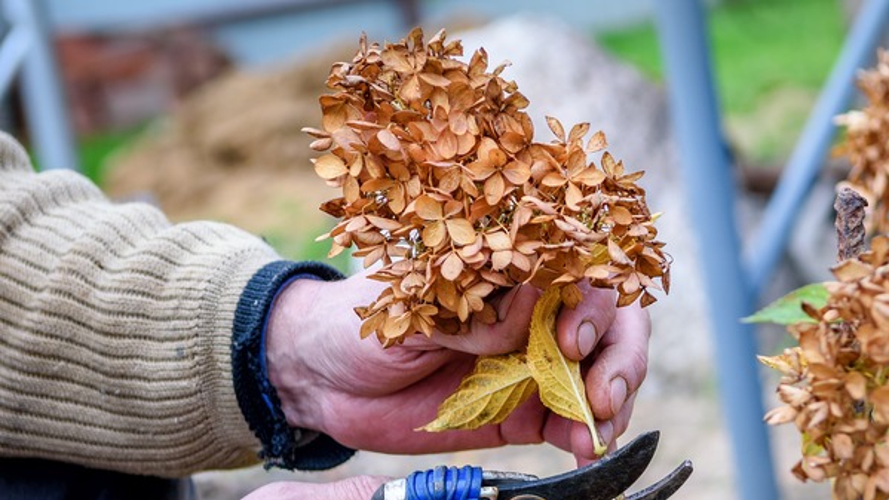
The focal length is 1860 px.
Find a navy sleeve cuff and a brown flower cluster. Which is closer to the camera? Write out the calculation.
Navy sleeve cuff: at (257, 374), depth ~ 86.8 cm
Brown flower cluster: at (471, 190), depth ~ 65.7 cm
Comparison: 65.7 < 86.8
Closer to the camera: brown flower cluster
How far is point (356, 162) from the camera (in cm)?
66.7
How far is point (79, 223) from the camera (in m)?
0.88
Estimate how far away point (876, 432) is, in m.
0.60
